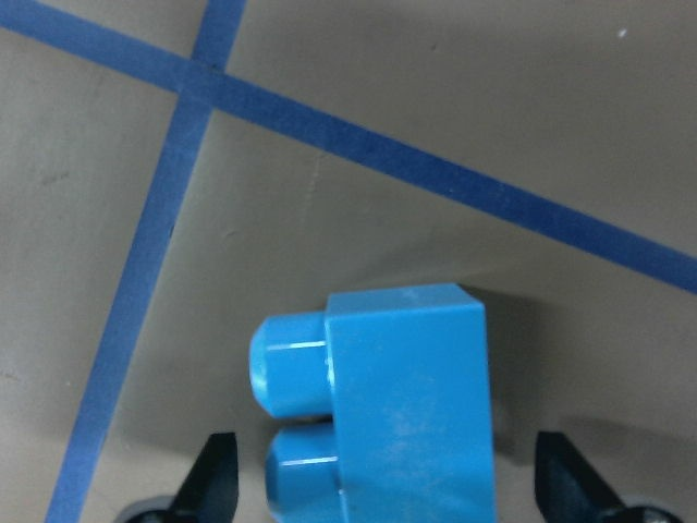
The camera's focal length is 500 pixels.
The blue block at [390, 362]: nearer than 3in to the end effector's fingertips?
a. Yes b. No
a
